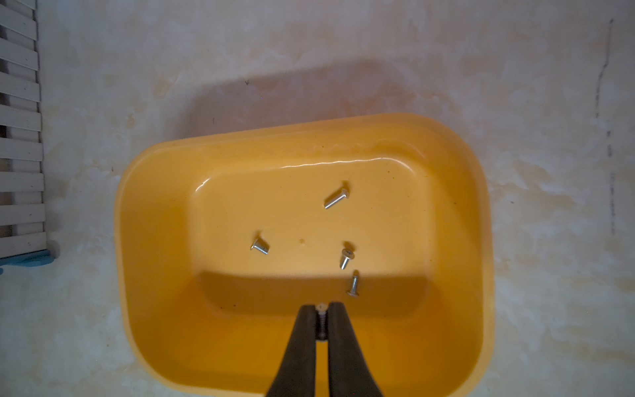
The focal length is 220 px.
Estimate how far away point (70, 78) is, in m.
0.246
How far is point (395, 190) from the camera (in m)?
0.188
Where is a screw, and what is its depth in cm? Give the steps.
Position in the image: (342, 195)
Edges: (326, 208), (347, 190)
Size in pixels = sqrt((347 - 326)**2 + (208 - 190)**2) = 28 px
Actual size ~ 2.4 cm
Distance = focal length * actual size / size in pixels = 220 * 2.4 / 28 = 18.9 cm
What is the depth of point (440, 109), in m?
0.183
